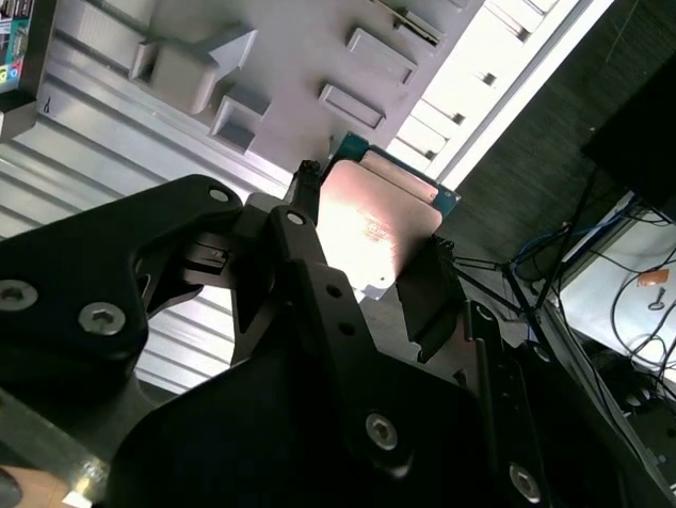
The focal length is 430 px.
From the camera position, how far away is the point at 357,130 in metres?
0.373

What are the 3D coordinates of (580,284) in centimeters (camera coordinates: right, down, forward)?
(77.0, 9.6, 133.6)

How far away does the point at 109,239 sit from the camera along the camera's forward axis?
0.254 feet

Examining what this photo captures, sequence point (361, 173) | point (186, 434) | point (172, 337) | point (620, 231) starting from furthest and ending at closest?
point (620, 231) > point (172, 337) > point (361, 173) > point (186, 434)

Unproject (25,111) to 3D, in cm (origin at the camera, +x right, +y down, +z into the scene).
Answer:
(-26.0, -11.8, 34.6)

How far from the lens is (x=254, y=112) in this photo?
328 millimetres

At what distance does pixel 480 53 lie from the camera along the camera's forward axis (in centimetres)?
34.2

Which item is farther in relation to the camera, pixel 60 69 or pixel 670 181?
pixel 670 181

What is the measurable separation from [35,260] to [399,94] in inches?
13.09

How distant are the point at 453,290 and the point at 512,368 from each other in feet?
0.119

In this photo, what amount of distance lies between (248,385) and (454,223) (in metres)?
1.389

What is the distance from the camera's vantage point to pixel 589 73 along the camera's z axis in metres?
1.113

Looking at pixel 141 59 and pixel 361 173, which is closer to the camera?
pixel 361 173

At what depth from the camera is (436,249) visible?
0.142m

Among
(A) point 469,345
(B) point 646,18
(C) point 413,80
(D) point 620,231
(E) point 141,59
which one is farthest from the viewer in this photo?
(D) point 620,231

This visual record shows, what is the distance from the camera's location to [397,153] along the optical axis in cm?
39.0

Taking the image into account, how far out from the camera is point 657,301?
4.499ft

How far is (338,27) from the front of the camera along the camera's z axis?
0.328 metres

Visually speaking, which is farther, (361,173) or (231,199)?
(361,173)

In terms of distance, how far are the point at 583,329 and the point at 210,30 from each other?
5.009 feet

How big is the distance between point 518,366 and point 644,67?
136.6cm

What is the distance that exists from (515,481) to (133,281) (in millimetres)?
71

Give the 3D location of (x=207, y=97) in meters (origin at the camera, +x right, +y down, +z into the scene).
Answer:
(-0.072, -0.086, 0.230)
